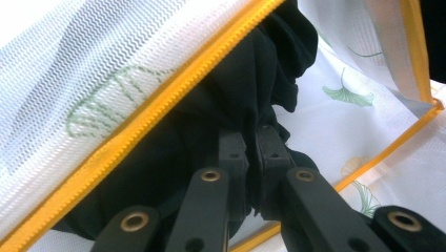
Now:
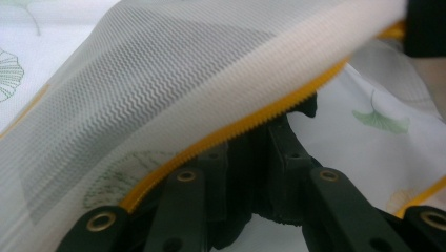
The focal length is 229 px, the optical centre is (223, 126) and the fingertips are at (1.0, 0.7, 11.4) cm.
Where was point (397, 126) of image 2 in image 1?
[362, 100]
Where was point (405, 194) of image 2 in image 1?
[359, 161]
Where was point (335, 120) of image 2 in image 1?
[305, 93]
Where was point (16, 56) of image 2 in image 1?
out of view
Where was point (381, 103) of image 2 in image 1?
[350, 80]
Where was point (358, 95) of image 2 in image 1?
[329, 72]
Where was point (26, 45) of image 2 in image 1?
out of view
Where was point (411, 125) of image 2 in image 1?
[375, 100]
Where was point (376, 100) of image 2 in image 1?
[345, 77]
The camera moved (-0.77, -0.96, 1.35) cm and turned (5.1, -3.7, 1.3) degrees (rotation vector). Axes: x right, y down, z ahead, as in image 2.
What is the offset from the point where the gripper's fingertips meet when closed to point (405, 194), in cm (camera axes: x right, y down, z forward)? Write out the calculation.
Same point in image 1: (359, 161)
Lens distortion: small
With the camera's turn undone = (359, 161) rotated by (-5.1, 3.7, -1.3) degrees = (384, 181)
Disparity in x = 384 − 405 = -21 px
Pixels from centre = 384 − 223 = 161 px
Depth = (focal length × move right − pixels from centre × move ahead) ÷ disparity = (229 × (-0.77) − 161 × 1.35) ÷ (-21) = (-176.33 − 217.35) ÷ (-21) = -393.68 ÷ (-21) = 18.7 cm
Right of the camera ≈ 15.1 cm
Down from the camera ≈ 5.7 cm
From the fingertips = (right, down, depth) − fingertips = (15.1, 5.7, 18.7) − (1.0, 0.7, 11.4) = (14.1, 5.0, 7.3) cm
Between the fingers? no
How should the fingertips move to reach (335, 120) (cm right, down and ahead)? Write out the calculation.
Same point in image 1: (305, 93)
Lens distortion: small
With the camera's turn undone = (305, 93) rotated by (-5.1, 3.7, -1.3) degrees = (321, 111)
Disparity in x = 321 − 335 = -14 px
Pixels from centre = 321 − 223 = 98 px
Depth = (focal length × move right − pixels from centre × move ahead) ÷ disparity = (229 × (-0.77) − 98 × 1.35) ÷ (-14) = (-176.33 − 132.3) ÷ (-14) = -308.63 ÷ (-14) = 22.0 cm
Right of the camera = (x − centre x) × depth ÷ focal length = (335 − 223) × 22.0 ÷ 229 = 10.8 cm
Down from the camera = (y − centre y) × depth ÷ focal length = (120 − 126) × 22.0 ÷ 229 = -0.6 cm
From the fingertips = (right, down, depth) − fingertips = (10.8, -0.6, 22.0) − (1.0, 0.7, 11.4) = (9.8, -1.3, 10.6) cm
Between the fingers? no
